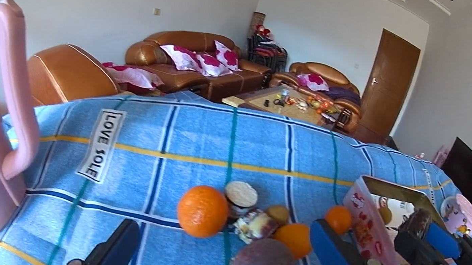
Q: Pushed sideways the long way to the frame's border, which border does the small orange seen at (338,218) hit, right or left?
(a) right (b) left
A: (b) left
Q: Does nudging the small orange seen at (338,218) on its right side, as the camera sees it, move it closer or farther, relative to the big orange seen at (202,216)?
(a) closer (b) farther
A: (a) closer
